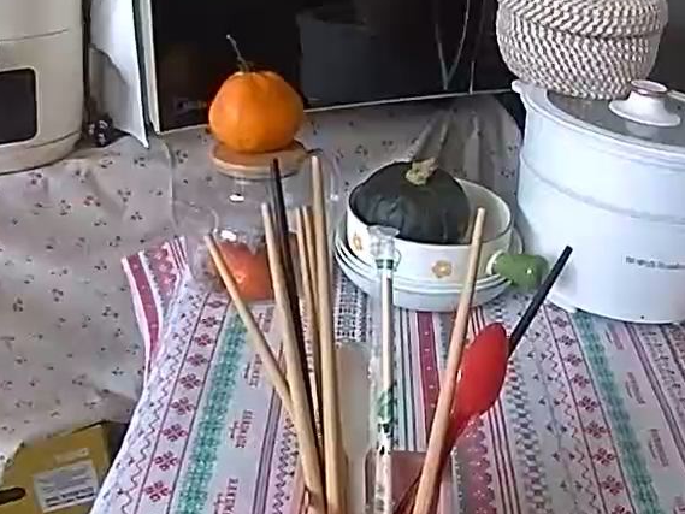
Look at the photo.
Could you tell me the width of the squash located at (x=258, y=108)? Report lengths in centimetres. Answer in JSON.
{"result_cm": 7.5}
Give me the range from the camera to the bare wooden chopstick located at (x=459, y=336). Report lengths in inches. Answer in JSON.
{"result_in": 13.1}
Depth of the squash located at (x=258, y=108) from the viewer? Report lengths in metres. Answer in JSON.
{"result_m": 0.587}
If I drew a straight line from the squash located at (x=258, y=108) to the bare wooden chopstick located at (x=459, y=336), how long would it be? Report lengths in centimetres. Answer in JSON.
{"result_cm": 33.9}
